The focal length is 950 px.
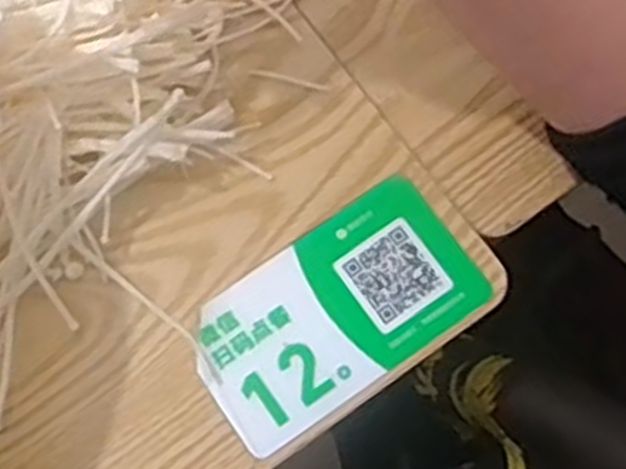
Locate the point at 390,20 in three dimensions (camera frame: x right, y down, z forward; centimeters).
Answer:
(3.1, -8.6, 39.1)

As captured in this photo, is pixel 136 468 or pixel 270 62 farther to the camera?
pixel 270 62

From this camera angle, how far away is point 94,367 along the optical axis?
1.147 feet

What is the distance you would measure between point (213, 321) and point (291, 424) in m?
0.05

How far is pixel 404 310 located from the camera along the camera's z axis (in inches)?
14.17

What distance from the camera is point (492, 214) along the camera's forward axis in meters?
0.38

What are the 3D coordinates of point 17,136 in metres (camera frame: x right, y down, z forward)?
(-0.105, -0.035, 0.330)

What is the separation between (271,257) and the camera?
1.191ft

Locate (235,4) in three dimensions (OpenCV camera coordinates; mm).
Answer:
(-32, -93, 386)

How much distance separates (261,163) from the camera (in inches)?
14.67

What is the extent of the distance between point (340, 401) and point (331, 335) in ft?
0.08

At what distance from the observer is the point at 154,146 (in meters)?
0.34

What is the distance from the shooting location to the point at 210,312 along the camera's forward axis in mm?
355

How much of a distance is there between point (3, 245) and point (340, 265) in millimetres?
127

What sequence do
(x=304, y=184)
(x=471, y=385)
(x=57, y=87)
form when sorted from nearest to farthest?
(x=57, y=87)
(x=304, y=184)
(x=471, y=385)

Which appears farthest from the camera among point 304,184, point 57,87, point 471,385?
point 471,385

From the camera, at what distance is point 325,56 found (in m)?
0.39

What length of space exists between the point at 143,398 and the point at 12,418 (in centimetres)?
4.9

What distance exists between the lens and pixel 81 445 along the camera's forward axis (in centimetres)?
34.3

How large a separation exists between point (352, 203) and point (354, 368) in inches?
2.52

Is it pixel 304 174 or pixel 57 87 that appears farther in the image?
pixel 304 174

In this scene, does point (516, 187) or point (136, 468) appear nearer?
point (136, 468)
